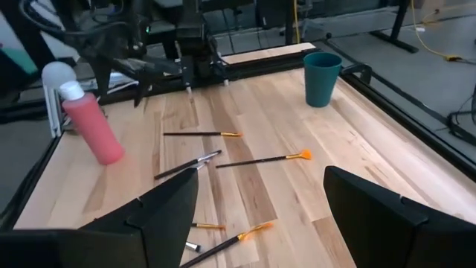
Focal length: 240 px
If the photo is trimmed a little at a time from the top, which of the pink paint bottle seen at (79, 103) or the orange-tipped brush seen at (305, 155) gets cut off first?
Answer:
The pink paint bottle.
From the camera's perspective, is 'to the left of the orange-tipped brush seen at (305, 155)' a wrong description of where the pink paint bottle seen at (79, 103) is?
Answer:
No.
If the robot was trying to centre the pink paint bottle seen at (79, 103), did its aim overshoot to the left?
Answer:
No.
